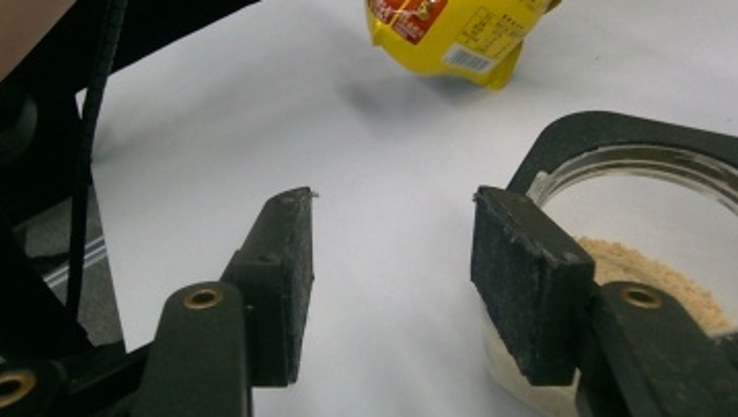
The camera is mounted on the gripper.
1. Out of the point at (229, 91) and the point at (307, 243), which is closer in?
point at (307, 243)
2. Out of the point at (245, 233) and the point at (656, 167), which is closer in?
point at (656, 167)
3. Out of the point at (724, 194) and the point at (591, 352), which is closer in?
point at (591, 352)
